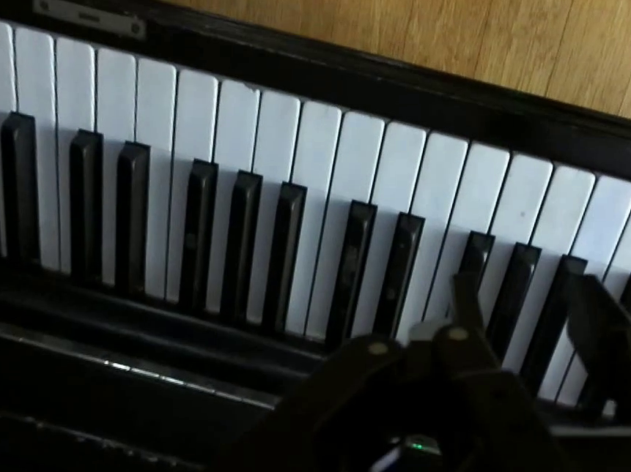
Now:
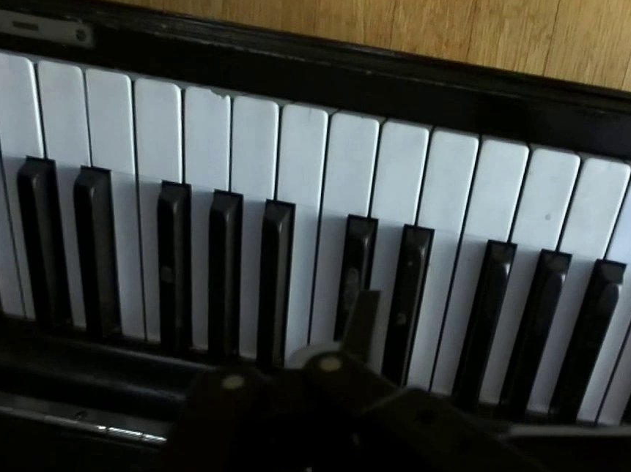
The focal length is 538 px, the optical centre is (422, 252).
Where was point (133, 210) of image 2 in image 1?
[166, 183]
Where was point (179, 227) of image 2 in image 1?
[206, 200]
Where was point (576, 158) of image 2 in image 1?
[549, 165]
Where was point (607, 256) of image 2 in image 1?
[571, 252]
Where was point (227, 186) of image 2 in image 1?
[250, 167]
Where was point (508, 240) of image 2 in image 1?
[488, 232]
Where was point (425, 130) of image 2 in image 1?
[423, 132]
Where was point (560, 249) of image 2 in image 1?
[532, 243]
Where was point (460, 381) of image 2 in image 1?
hidden
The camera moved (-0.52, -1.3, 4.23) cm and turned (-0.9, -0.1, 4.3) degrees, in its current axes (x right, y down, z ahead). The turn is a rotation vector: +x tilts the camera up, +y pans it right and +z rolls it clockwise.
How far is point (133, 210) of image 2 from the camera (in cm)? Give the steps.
In image 1: (166, 183)
Lens distortion: small
Without the rotation = (166, 183) rotated by (0.9, 0.1, -4.3) degrees = (162, 194)
Disparity in x = 162 − 133 = 29 px
Pixels from centre = 162 − 422 = -260 px
Depth = (focal length × move right − pixels from centre × move ahead) ÷ disparity = (538 × (-0.52) − (-260) × 4.23) ÷ 29 = (-279.76 − (-1099.8)) ÷ 29 = 820.04 ÷ 29 = 28.3 cm
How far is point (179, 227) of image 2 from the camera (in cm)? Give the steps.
In image 1: (206, 200)
Lens distortion: small
Without the rotation = (206, 200) rotated by (0.9, 0.1, -4.3) degrees = (203, 208)
Disparity in x = 203 − 179 = 24 px
Pixels from centre = 203 − 422 = -219 px
Depth = (focal length × move right − pixels from centre × move ahead) ÷ disparity = (538 × (-0.52) − (-219) × 4.23) ÷ 24 = (-279.76 − (-926.37)) ÷ 24 = 646.61 ÷ 24 = 26.9 cm
